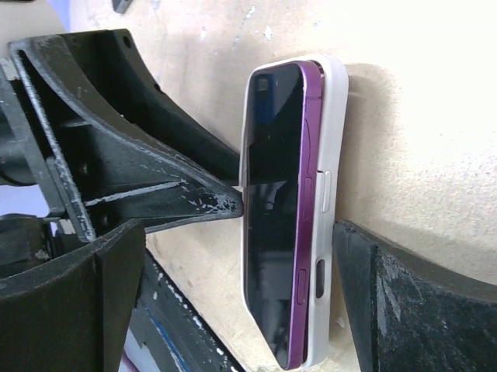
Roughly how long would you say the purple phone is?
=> 133 mm
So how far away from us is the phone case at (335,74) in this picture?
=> 132 mm
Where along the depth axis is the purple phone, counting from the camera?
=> 141 mm
